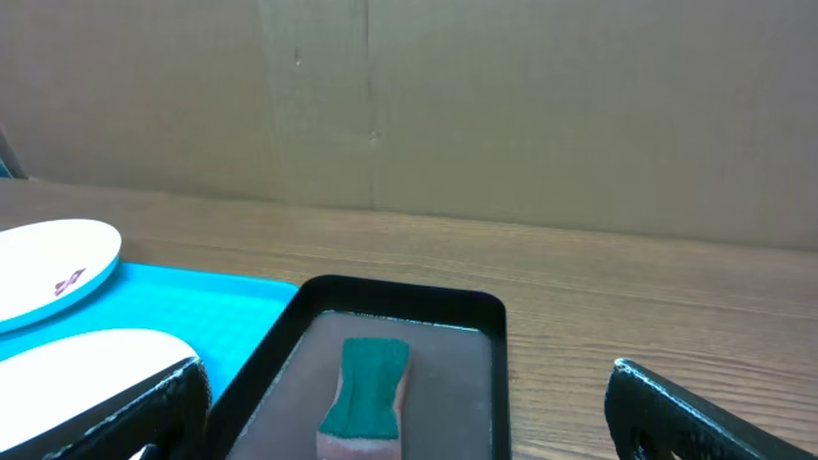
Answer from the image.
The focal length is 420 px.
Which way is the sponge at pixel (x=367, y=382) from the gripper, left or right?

Left.

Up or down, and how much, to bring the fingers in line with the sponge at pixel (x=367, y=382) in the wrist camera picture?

Down: 6.0 in.

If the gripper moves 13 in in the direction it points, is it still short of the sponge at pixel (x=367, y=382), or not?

No.

